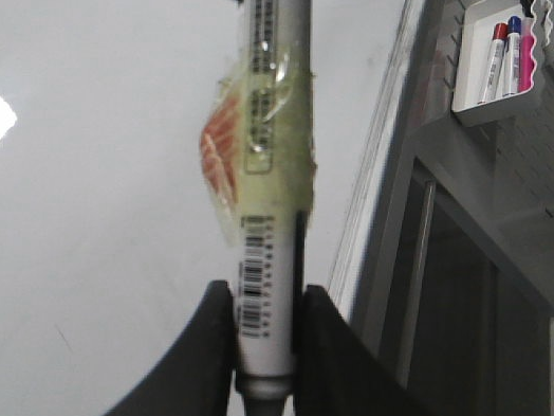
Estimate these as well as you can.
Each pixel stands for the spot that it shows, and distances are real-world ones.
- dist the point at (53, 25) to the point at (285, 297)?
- 34.4cm
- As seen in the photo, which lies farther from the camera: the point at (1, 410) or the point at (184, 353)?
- the point at (1, 410)
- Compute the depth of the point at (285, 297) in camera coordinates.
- 10.3cm
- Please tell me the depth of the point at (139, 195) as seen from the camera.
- 32.5cm
